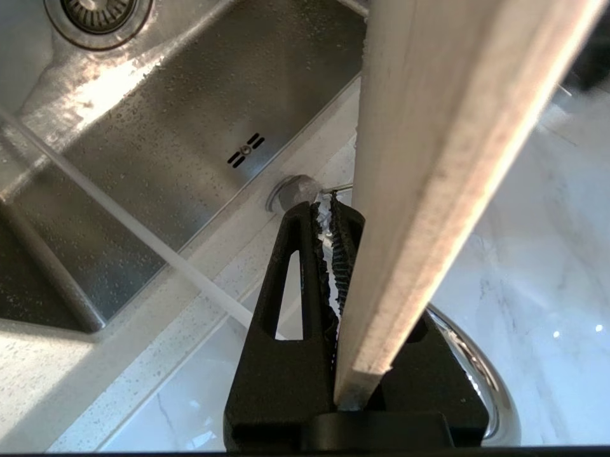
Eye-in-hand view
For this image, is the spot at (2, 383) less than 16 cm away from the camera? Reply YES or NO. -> NO
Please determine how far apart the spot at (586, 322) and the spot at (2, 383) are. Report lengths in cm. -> around 58.1 cm
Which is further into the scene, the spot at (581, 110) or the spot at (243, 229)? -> the spot at (581, 110)
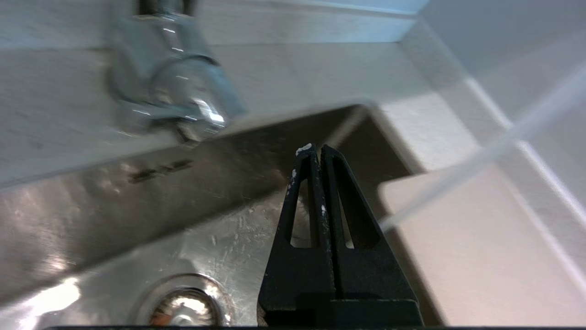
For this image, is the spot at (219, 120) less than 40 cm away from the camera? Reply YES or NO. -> YES
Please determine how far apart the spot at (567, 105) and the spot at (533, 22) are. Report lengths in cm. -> around 13.3 cm
